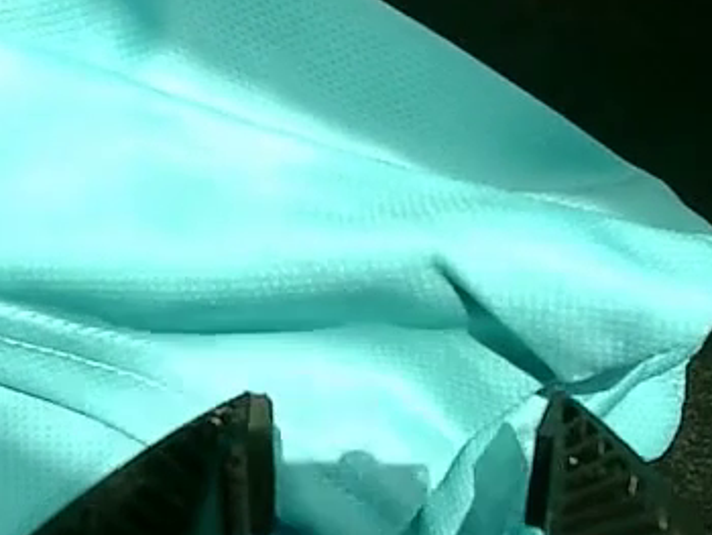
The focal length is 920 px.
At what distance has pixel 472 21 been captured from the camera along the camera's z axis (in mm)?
180

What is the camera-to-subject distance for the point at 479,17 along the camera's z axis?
0.592 feet

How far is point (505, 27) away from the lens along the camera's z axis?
18.1 centimetres

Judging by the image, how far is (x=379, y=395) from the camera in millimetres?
162

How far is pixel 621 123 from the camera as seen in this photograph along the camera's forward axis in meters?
0.183

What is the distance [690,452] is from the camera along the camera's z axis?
19.3cm

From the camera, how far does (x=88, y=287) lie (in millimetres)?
159

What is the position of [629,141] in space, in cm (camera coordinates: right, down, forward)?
(5.3, -2.5, 18.3)

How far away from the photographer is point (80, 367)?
16.4 centimetres

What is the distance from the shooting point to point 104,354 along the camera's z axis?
0.164m
